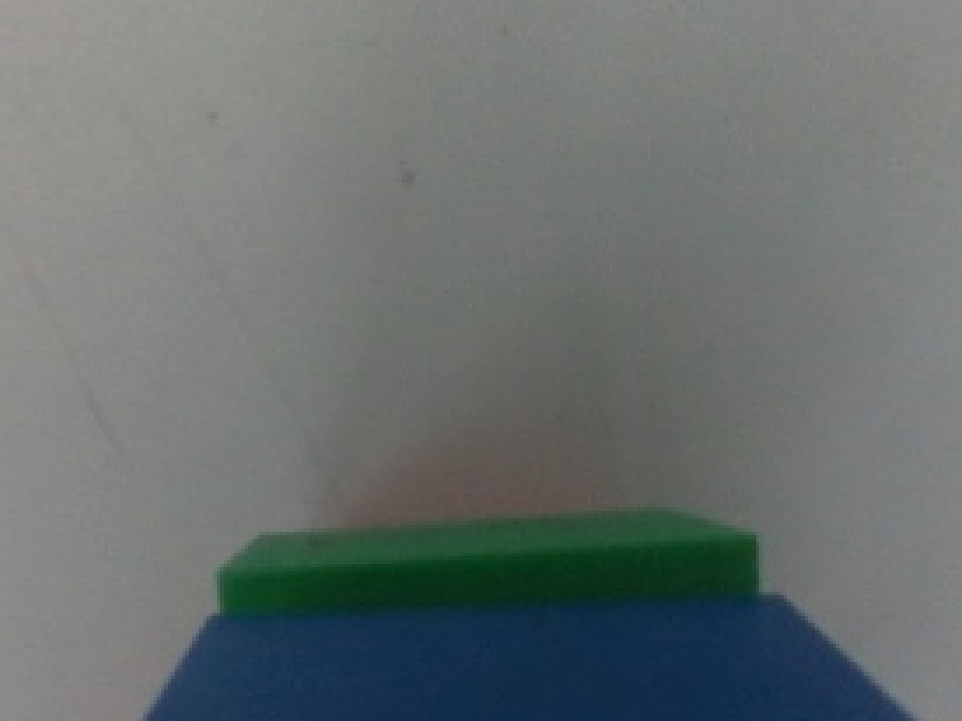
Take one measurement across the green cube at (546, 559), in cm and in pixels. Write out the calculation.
Real size ≈ 7.4 cm
Edge pixels: (220, 572), (755, 552)
Size in the image = √((755 - 220)² + (572 - 552)²) = 535 px
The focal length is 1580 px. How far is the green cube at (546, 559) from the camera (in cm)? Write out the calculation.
Distance = focal length · real size / size in the image = 1580 · 7.4 / 535 = 21.9 cm
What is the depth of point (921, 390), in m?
0.24
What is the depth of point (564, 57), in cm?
23.2
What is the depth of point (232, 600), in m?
0.22
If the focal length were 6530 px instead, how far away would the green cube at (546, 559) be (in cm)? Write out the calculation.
Distance = focal length · real size / size in the image = 6530 · 7.4 / 535 = 90.3 cm
